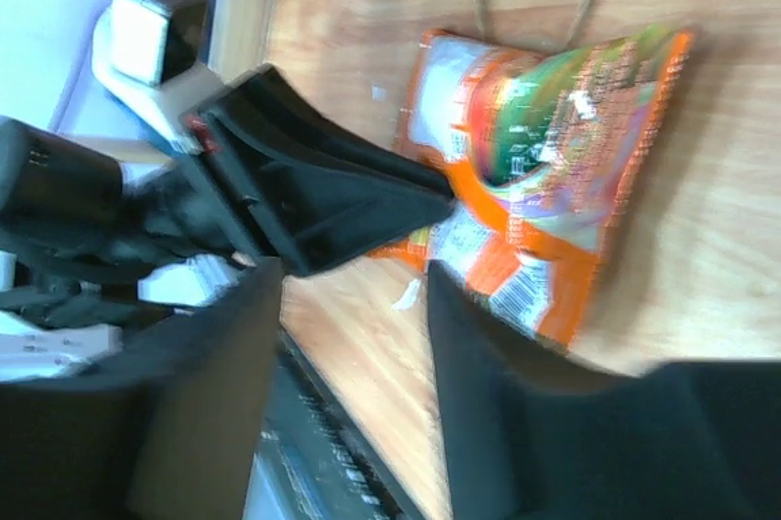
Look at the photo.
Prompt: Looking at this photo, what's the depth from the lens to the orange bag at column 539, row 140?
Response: 17.2 cm

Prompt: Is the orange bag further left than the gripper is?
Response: no

